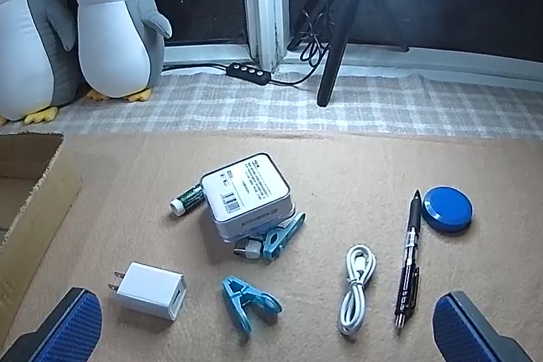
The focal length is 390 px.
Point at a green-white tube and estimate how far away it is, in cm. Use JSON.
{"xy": [187, 198], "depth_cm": 37.3}
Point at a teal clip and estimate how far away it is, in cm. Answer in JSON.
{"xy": [248, 303], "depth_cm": 30.0}
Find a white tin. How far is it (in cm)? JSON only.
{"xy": [248, 204], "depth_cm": 32.7}
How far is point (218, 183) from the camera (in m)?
0.355
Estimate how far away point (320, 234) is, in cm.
35.0
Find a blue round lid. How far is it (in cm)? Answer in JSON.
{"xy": [448, 209], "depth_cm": 34.4}
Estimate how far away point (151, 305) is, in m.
0.283
